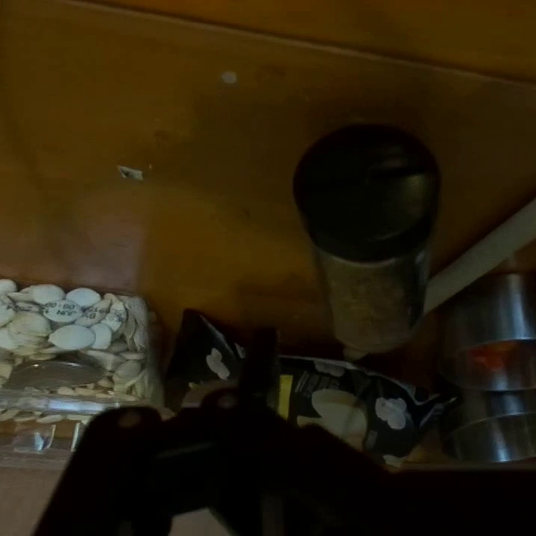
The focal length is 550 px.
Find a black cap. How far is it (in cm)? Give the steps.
Pixel: (367, 169)
Edges: (294, 193), (437, 193)
Span in pixels = 437 - 294 = 143 px
True span ≈ 4.3 cm
Depth = focal length * true span / span in pixels = 550 * 4.3 / 143 = 16.5 cm
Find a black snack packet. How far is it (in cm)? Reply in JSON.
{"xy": [373, 410], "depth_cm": 31.3}
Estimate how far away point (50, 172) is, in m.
0.202
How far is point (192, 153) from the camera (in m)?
0.191
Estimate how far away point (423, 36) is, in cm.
14.7
